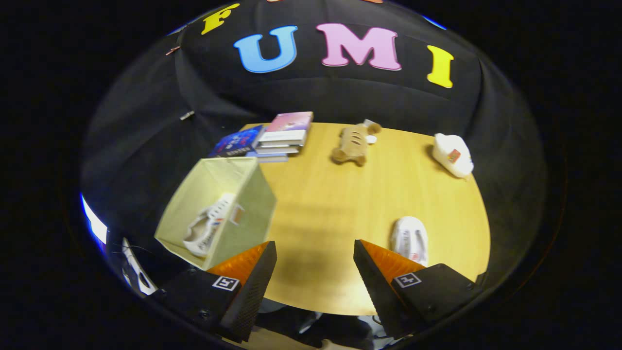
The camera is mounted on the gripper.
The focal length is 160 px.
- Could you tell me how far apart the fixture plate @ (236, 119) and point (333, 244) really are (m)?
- not in frame
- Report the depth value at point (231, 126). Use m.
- about 0.905 meters
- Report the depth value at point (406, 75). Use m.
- about 0.462 meters
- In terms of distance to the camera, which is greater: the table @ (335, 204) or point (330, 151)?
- point (330, 151)
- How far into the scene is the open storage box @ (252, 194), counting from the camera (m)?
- about 0.324 meters
